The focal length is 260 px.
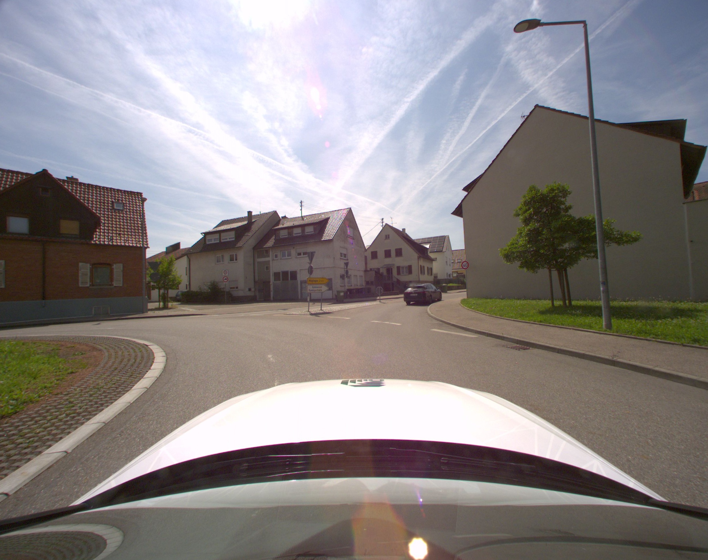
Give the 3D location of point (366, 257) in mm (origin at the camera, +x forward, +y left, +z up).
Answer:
(37933, -1116, 3010)

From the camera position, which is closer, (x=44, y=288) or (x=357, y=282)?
(x=44, y=288)

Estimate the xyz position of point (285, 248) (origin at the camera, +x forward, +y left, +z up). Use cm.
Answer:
(3041, 844, 333)

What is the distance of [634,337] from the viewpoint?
19.8ft

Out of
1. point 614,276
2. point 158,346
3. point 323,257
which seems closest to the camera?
point 158,346

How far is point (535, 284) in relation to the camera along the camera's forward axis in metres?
16.0

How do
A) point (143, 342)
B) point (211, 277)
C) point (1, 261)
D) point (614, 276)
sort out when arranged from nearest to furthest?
point (143, 342)
point (614, 276)
point (1, 261)
point (211, 277)

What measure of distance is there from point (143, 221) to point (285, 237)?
44.1 ft

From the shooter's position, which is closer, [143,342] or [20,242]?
[143,342]

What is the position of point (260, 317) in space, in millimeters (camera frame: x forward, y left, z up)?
(13675, 5098, -2006)

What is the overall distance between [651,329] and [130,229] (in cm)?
2753

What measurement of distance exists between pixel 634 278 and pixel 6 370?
21138mm

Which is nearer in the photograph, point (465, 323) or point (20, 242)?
point (465, 323)

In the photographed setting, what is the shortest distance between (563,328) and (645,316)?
2301mm

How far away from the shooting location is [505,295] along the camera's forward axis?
56.7 feet

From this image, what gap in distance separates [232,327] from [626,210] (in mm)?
19037

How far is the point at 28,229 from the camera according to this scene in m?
15.5

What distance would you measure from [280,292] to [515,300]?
24012 mm

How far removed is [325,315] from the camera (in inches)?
559

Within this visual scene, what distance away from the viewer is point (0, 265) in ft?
48.1

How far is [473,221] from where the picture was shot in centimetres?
1888

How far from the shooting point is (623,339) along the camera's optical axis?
591cm

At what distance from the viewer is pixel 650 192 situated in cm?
1247
